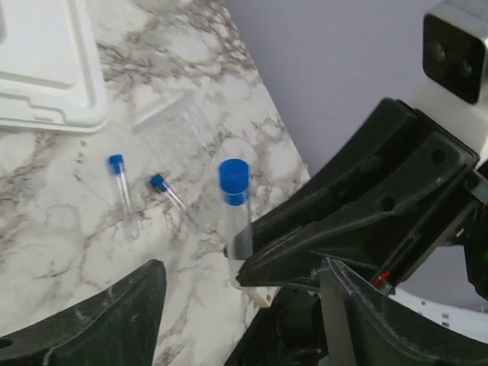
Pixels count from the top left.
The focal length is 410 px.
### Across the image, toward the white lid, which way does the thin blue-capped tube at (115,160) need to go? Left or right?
left

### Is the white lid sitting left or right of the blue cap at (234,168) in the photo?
left

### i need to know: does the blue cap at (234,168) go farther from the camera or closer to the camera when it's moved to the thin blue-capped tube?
farther

